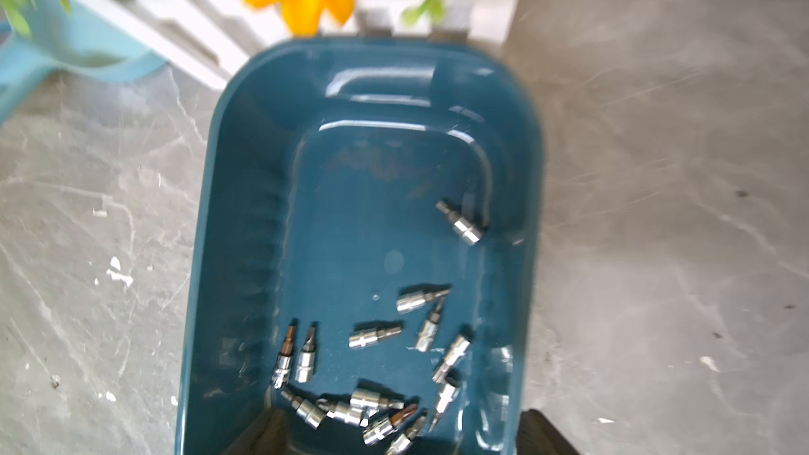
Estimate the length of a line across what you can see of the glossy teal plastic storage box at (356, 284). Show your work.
True span ≈ 17.0 cm
Opposite edges: (193, 267), (529, 303)
Apparent span = sqrt((529 - 193)^2 + (303 - 267)^2) = 338 px
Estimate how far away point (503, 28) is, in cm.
15.5
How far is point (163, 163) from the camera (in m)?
0.245
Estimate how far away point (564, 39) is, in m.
0.208
